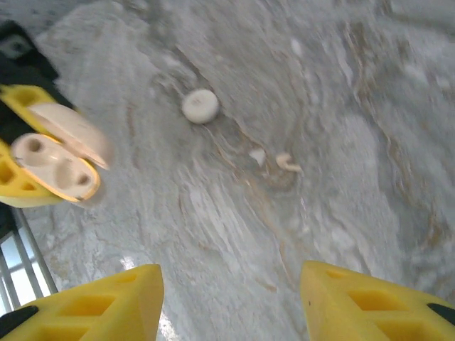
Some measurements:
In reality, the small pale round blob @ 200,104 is 50 millimetres wide.
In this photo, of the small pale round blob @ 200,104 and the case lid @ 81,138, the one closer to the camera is the case lid.
